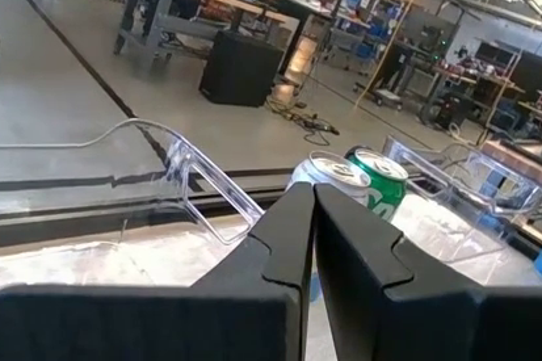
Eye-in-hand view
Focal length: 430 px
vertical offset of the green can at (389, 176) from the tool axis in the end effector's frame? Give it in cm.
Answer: The gripper's vertical error to the green can at (389, 176), expressed in its own frame, is 12.2 centimetres down.
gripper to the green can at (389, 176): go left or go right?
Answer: For alignment with the green can at (389, 176), the direction of travel is right.
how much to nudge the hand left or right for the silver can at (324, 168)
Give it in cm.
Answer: Relative to the jaws, the side-to-side position of the silver can at (324, 168) is 2.5 centimetres to the right.
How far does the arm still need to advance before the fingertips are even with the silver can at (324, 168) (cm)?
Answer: The approach depth from the fingertips to the silver can at (324, 168) is about 21.3 centimetres.
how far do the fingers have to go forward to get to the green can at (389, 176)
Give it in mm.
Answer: The along-axis distance from the fingertips to the green can at (389, 176) works out to 262 millimetres.
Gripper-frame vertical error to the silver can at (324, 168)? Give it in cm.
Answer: The up/down offset of the silver can at (324, 168) from the tool axis, in the end effector's frame, is 9.1 centimetres down.
